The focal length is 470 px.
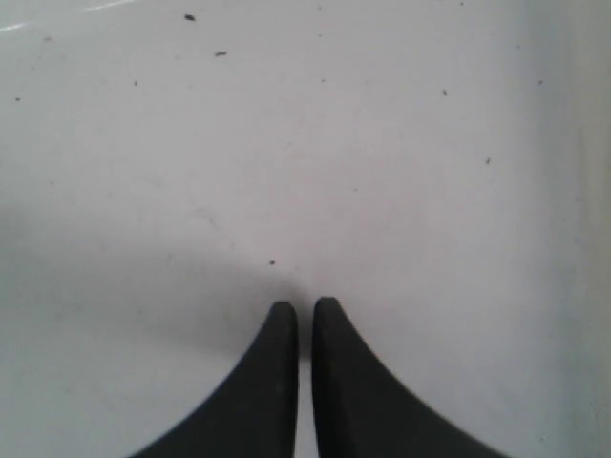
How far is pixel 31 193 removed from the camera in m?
0.145

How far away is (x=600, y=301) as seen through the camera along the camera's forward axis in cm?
11.8

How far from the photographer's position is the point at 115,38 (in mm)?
139

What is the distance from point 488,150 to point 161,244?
0.095 meters

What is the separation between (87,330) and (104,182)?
0.045 meters

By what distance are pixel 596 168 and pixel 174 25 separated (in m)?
0.118

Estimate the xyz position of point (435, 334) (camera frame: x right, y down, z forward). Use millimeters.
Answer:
(35, 34, 127)

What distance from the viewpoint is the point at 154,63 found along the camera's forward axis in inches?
5.40

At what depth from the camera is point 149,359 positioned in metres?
0.141

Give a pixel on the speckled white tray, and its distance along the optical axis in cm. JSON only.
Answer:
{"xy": [286, 143], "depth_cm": 13.2}

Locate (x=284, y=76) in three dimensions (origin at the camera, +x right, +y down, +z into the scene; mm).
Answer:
(-6, -37, 131)

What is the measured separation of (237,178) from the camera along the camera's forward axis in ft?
0.442

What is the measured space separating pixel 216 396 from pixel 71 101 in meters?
0.106

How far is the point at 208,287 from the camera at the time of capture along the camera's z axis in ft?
0.452

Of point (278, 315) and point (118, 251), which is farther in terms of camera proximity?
point (118, 251)

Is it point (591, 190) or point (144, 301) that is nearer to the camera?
point (591, 190)

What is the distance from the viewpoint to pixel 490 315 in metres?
0.124
